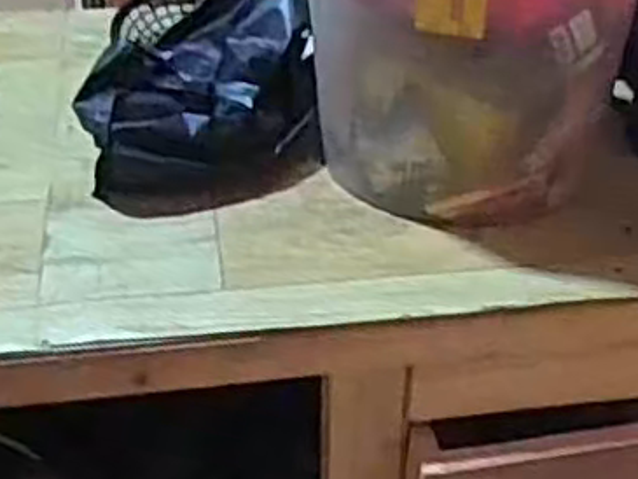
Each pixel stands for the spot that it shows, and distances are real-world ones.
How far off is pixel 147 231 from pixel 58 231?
0.192 ft

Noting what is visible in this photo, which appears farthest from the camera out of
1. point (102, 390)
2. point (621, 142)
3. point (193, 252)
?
point (621, 142)

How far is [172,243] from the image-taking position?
0.735 meters

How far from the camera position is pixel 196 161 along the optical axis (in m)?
0.761

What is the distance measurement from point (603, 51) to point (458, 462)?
292mm

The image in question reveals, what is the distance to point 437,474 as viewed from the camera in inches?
27.09

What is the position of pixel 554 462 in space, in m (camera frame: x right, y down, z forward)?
(0.159, 0.150, 0.699)

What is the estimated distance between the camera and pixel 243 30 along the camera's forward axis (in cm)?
82.1

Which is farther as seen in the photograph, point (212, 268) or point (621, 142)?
point (621, 142)

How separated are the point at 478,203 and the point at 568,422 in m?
0.166

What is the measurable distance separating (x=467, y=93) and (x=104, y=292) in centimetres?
26.9

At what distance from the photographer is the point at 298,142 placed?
80.7cm

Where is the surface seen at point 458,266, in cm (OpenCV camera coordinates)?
(9.6, 1.8, 71.9)

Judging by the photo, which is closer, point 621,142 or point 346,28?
point 346,28

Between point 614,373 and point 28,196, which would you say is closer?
point 614,373

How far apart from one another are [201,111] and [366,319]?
20.8 centimetres

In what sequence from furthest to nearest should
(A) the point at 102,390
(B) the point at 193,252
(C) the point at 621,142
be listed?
(C) the point at 621,142 > (B) the point at 193,252 > (A) the point at 102,390

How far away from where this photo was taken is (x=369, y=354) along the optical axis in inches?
26.65

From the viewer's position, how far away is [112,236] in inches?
29.18

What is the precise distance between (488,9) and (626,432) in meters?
0.301

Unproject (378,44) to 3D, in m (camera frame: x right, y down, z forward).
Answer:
(0.041, -0.131, 0.718)

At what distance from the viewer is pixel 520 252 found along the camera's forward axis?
72.0 cm

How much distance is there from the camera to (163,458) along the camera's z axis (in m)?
0.917
